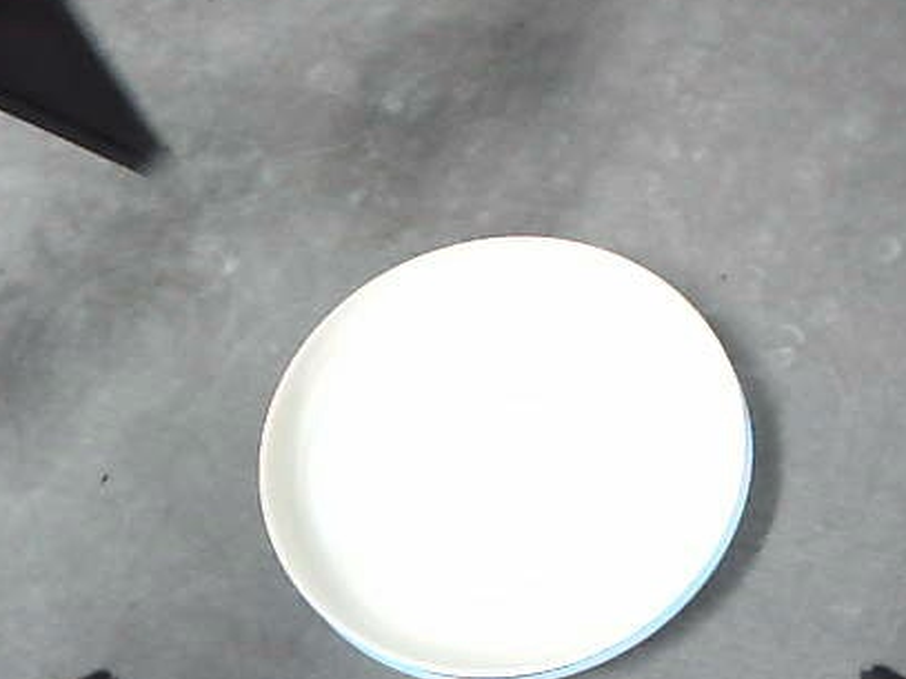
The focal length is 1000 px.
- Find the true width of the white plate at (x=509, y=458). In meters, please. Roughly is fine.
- 0.20 m
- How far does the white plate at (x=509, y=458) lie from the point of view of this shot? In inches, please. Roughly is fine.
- 17 in
